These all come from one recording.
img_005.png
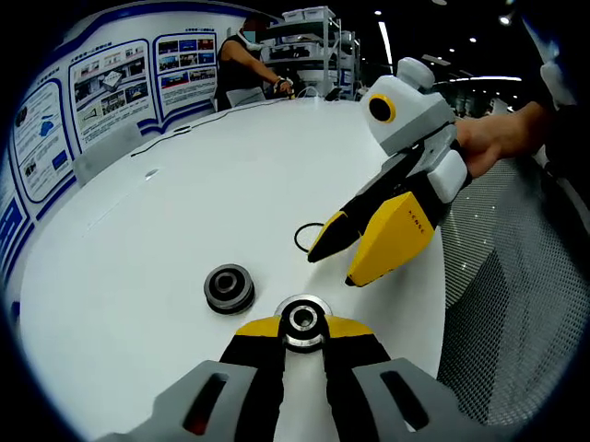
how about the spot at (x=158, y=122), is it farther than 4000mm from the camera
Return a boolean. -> false
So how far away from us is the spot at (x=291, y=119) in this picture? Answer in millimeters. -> approx. 666mm
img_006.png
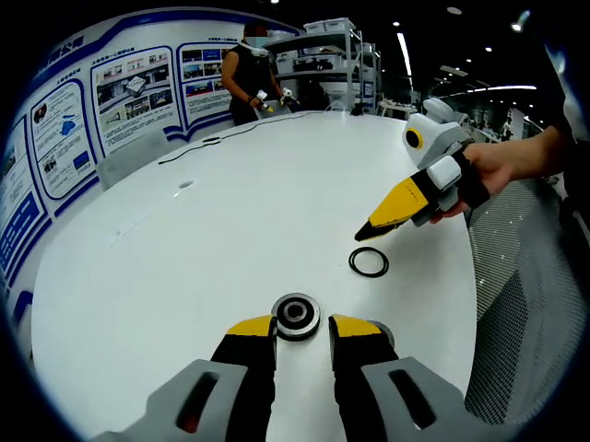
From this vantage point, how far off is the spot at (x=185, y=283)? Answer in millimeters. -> approx. 201mm
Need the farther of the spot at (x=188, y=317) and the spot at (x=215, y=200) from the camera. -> the spot at (x=215, y=200)
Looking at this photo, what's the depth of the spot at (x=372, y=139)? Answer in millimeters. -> approx. 657mm
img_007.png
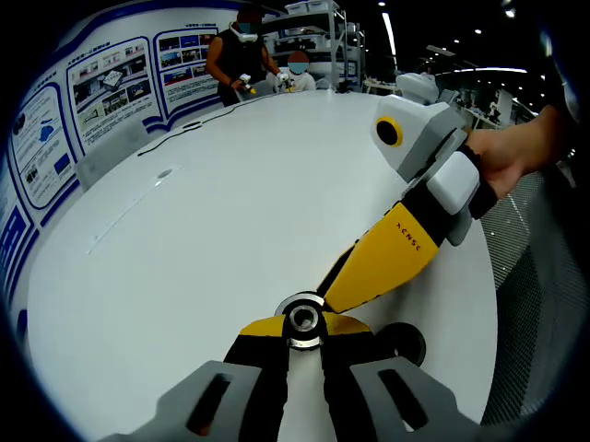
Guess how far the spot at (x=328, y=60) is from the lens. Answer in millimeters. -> approx. 2500mm
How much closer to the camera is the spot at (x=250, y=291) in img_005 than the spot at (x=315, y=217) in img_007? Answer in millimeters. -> 74mm
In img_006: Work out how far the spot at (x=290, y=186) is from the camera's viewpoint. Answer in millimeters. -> approx. 371mm
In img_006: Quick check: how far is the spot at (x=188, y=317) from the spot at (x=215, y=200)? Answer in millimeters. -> approx. 240mm
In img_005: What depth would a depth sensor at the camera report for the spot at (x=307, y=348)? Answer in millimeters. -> approx. 113mm
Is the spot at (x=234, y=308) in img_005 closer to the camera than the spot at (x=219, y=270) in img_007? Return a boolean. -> true
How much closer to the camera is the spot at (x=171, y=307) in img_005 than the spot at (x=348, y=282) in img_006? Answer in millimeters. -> 53mm
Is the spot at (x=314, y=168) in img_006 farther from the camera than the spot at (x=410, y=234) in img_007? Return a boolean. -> true
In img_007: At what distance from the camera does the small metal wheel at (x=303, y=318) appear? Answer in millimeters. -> approx. 125mm
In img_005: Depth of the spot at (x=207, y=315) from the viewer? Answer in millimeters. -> approx. 142mm
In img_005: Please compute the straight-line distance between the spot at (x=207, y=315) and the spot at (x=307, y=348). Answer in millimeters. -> approx. 89mm
